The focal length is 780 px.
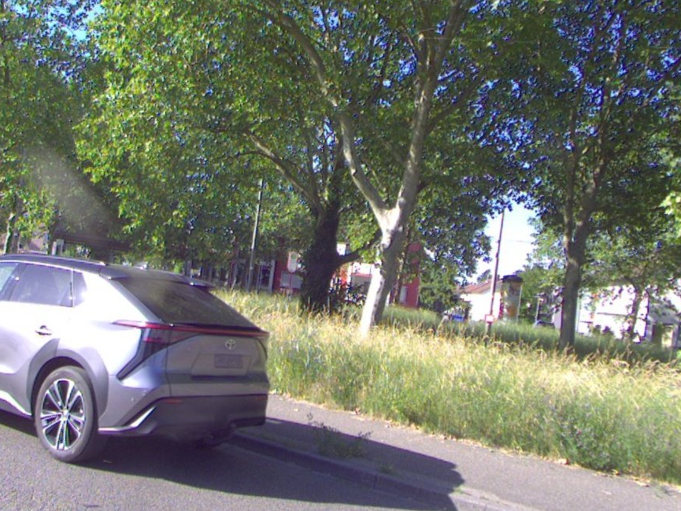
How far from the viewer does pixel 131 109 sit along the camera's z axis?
56.2 ft

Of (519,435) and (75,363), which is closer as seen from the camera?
(75,363)

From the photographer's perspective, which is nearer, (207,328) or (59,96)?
(207,328)

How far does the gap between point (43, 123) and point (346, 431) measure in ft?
62.1

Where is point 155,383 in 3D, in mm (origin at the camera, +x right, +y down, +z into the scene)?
(-1358, 899, 5552)

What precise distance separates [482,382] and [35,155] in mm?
18622

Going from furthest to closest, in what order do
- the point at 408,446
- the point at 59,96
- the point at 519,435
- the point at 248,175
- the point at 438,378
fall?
the point at 248,175, the point at 59,96, the point at 438,378, the point at 519,435, the point at 408,446

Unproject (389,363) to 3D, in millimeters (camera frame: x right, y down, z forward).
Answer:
(624, 1374, 10355)

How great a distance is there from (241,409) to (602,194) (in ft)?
94.3

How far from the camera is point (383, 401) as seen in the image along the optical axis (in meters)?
9.78

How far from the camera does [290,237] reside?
185ft

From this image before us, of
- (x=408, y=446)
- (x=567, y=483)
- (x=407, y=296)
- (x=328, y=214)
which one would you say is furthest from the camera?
(x=407, y=296)

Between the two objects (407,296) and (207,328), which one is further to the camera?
(407,296)

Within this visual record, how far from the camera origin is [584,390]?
9301 millimetres

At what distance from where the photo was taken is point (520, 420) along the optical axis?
8469 mm

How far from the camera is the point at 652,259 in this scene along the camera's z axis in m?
50.8

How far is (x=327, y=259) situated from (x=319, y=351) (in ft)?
66.4

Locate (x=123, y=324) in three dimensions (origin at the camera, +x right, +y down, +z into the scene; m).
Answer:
(-1.70, 0.52, 5.91)

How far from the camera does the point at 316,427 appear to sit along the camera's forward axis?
7618 mm

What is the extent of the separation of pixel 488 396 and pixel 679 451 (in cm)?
218

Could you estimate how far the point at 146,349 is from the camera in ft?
18.5

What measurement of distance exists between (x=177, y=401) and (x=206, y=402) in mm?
257

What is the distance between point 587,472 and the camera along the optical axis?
815 centimetres
